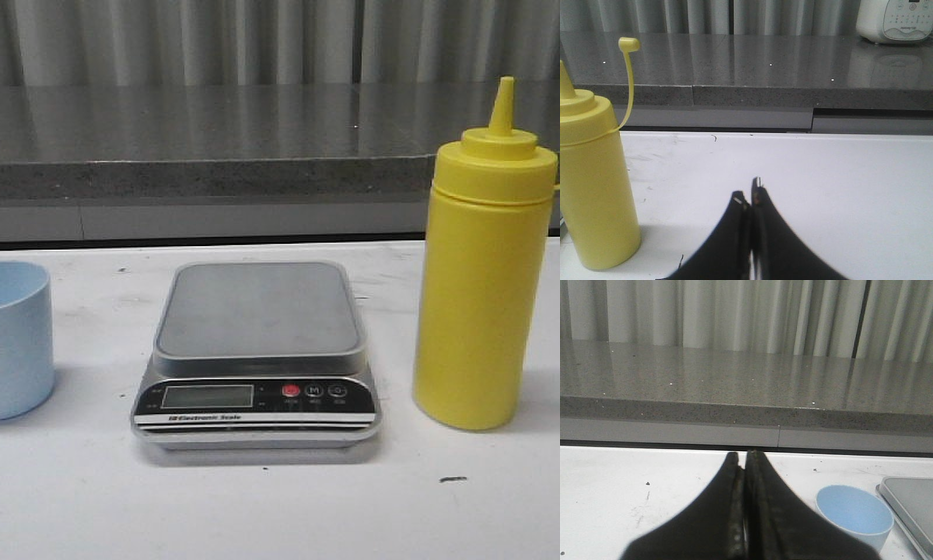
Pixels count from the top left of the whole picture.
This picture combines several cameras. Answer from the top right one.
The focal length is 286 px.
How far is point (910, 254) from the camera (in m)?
0.307
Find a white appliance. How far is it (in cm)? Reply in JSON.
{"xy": [895, 20], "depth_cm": 81.4}
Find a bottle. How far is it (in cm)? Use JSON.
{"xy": [595, 186], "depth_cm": 24.6}
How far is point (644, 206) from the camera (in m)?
0.374
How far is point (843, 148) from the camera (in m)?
0.508
